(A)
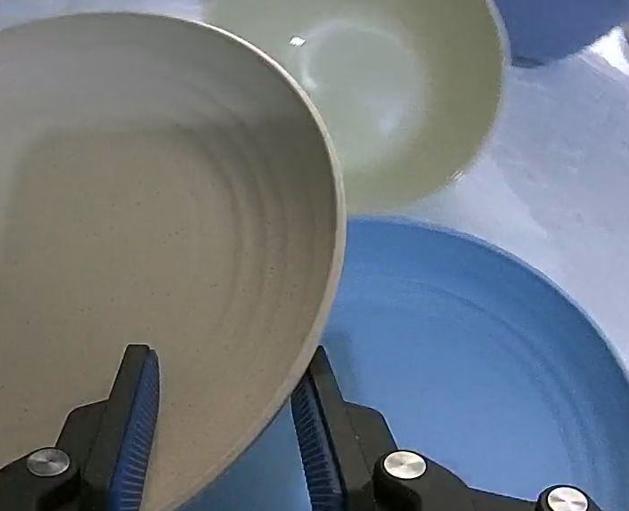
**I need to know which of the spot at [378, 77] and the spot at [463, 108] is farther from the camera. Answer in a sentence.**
Comparing how far the spot at [378, 77] and the spot at [463, 108] are from the camera, the farther is the spot at [378, 77].

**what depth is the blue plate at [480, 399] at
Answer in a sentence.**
The distance between the camera and the blue plate at [480, 399] comes out to 180mm.

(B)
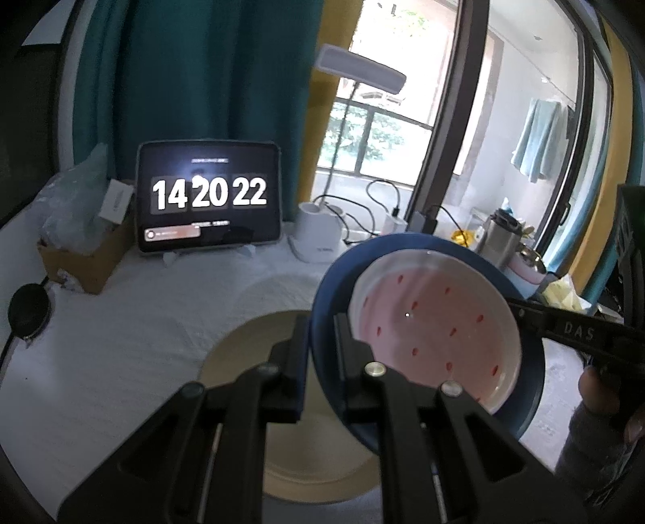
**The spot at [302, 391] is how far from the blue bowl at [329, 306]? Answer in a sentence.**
The blue bowl at [329, 306] and the spot at [302, 391] sit about 63mm from each other.

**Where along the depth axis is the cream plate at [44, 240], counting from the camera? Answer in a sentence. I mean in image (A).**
Seen from the camera, the cream plate at [44, 240] lies at a depth of 162mm.

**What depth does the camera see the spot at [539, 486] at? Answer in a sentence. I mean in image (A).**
The distance from the camera to the spot at [539, 486] is 164mm.

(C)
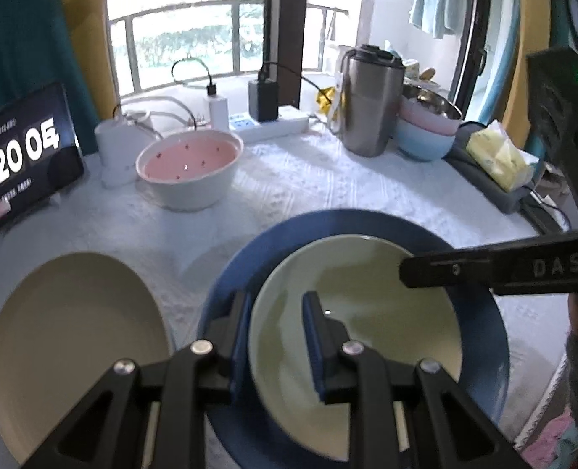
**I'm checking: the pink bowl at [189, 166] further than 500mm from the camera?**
Nope

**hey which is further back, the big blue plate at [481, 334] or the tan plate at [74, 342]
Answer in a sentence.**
Of the big blue plate at [481, 334] and the tan plate at [74, 342], the one sitting further away is the tan plate.

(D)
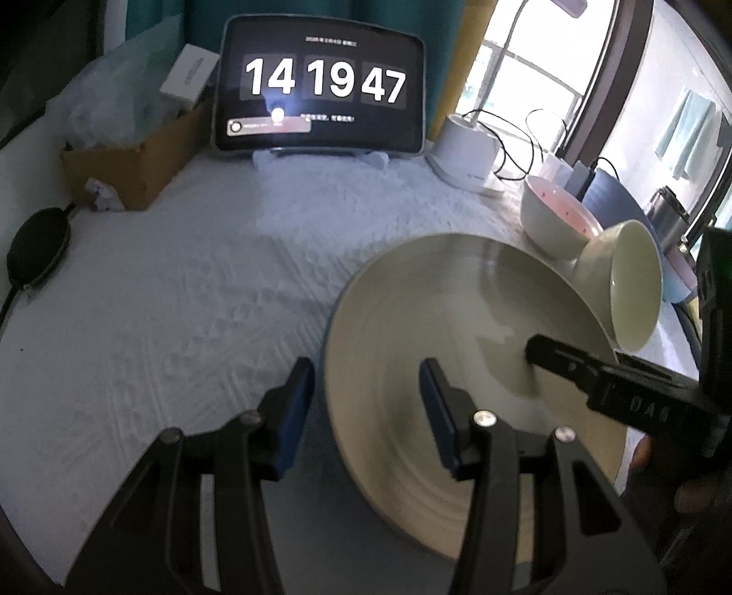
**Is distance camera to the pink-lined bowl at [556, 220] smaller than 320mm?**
Yep

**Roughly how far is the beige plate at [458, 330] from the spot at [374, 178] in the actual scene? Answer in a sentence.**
The actual distance between the beige plate at [458, 330] and the spot at [374, 178] is close to 191mm.

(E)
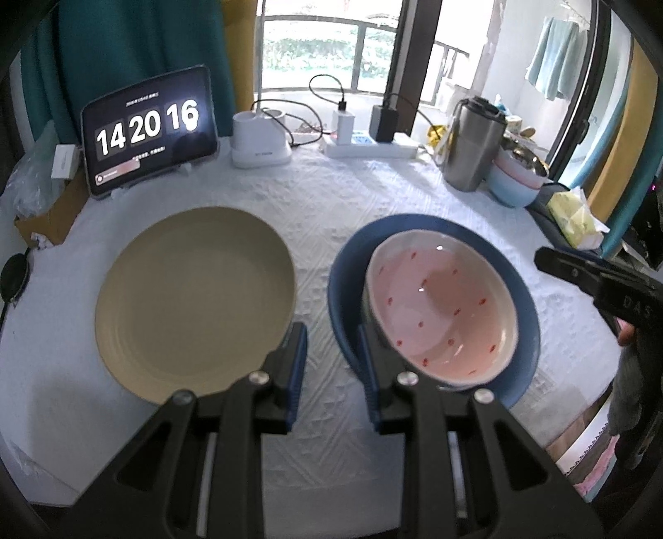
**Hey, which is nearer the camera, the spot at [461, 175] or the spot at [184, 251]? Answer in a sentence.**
Between the spot at [461, 175] and the spot at [184, 251], the one closer to the camera is the spot at [184, 251].

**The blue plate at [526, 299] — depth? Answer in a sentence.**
The scene depth at the blue plate at [526, 299] is 161mm.

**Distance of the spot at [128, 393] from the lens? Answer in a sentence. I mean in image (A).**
The spot at [128, 393] lies at roughly 100mm from the camera.

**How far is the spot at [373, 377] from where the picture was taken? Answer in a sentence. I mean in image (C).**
The depth of the spot at [373, 377] is 63mm.

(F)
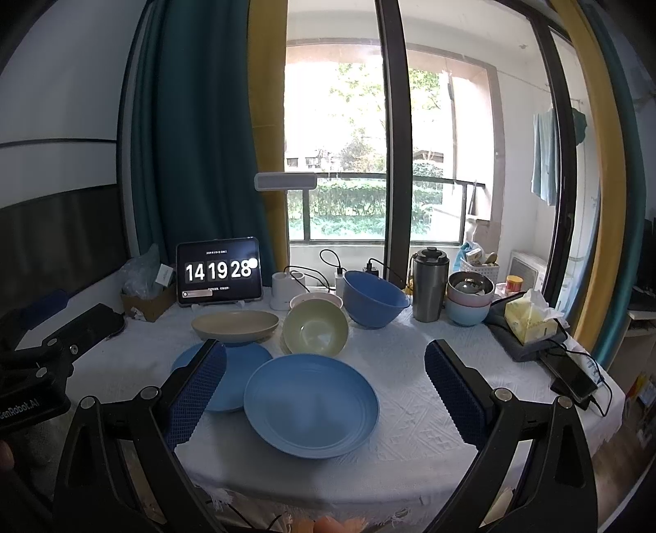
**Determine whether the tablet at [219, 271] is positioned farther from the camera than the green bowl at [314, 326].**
Yep

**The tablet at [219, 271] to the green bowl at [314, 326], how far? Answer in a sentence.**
The estimated distance from the green bowl at [314, 326] to the tablet at [219, 271] is 339mm.

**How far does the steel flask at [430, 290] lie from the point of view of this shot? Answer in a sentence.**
Judging by eye, the steel flask at [430, 290] is 545mm from the camera.

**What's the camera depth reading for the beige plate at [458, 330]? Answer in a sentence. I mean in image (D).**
The range from the camera to the beige plate at [458, 330] is 161mm.

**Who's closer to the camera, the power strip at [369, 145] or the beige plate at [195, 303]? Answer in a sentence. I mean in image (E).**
Depth-wise, of the power strip at [369, 145] and the beige plate at [195, 303], the nearer is the beige plate.

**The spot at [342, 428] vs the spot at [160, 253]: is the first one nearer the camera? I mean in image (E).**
Yep

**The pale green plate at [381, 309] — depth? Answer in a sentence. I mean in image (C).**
The camera sees the pale green plate at [381, 309] at a depth of 154mm.

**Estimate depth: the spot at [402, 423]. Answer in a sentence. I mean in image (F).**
The distance between the lens and the spot at [402, 423] is 307mm.

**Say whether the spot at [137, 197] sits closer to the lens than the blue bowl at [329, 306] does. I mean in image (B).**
Nope

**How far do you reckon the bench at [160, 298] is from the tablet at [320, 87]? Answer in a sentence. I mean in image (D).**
The distance separating the bench at [160, 298] and the tablet at [320, 87] is roughly 263mm.

